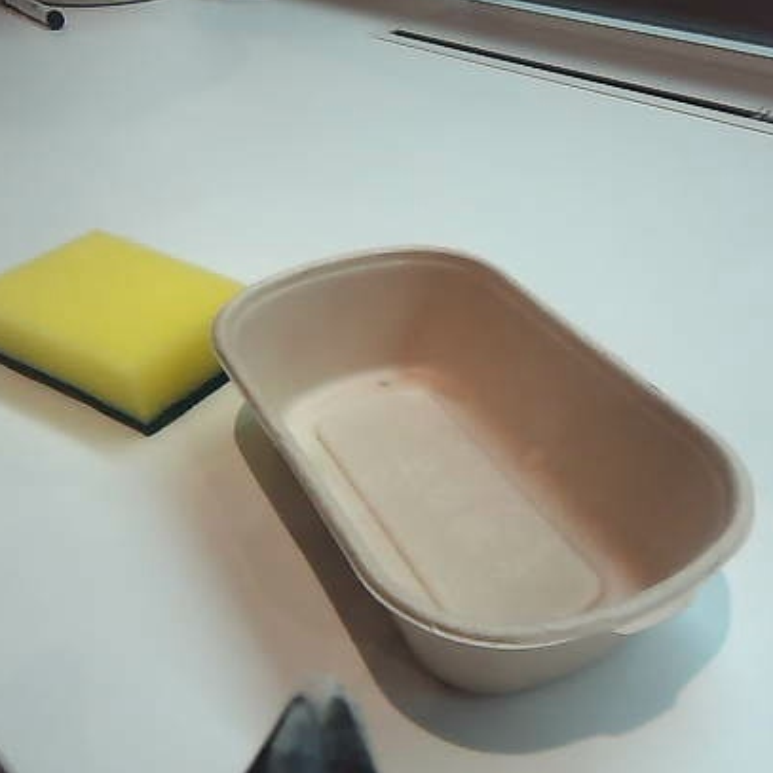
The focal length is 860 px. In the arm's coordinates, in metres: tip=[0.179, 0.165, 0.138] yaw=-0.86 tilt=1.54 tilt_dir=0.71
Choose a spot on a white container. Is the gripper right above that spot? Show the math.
White container: pixel (511, 489)
Going straight down, the gripper lands: below the picture
Error right in the picture ≈ 0.040 m
Error up in the picture ≈ 0.172 m
Picture right, in the arm's axes = (cos(yaw), sin(yaw)) = (cos(-0.86), sin(-0.86)) = (0.652, -0.758)
Picture up, in the arm's axes = (-sin(yaw), cos(yaw)) = (0.758, 0.652)
Move = error right × picture right + error up × picture up = 0.040 × (0.652, -0.758) + 0.172 × (0.758, 0.652) = (0.156, 0.082) m
New position = tip + move = (0.179, 0.165) + (0.156, 0.082) = (0.335, 0.247) m
Length of the move = √(0.156² + 0.082²) = 0.176 m
Lined up (within 0.02 m)? 0.176 ≥ 0.02, so no
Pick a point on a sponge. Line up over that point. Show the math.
Sponge: pixel (103, 318)
Going straight down, the gripper lands: below the picture
Error right in the picture ≈ -0.116 m
Error up in the picture ≈ 0.236 m
Picture right, in the arm's axes = (cos(yaw), sin(yaw)) = (cos(-0.86), sin(-0.86)) = (0.652, -0.758)
Picture up, in the arm's axes = (-sin(yaw), cos(yaw)) = (0.758, 0.652)
Move = error right × picture right + error up × picture up = -0.116 × (0.652, -0.758) + 0.236 × (0.758, 0.652) = (0.103, 0.242) m
New position = tip + move = (0.179, 0.165) + (0.103, 0.242) = (0.282, 0.407) m
Length of the move = √(0.103² + 0.242²) = 0.263 m
Lined up already (within 0.02 m)? 0.263 ≥ 0.02, so no
